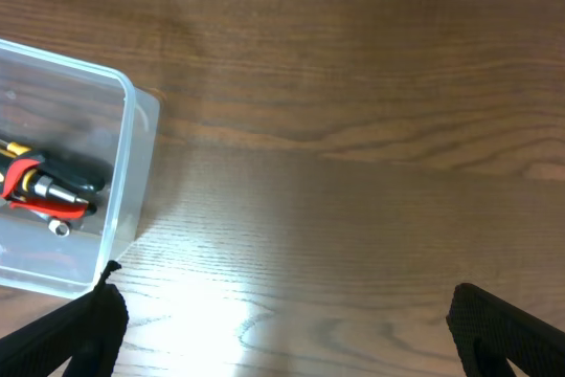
1. If you covered the half of the photo that doesn't show the part of the container at (51, 103), which half would stay visible, left or right?
left
2. The container at (51, 103) would fall on which page of a book spread, right or left, if the image is printed mirrored?
right
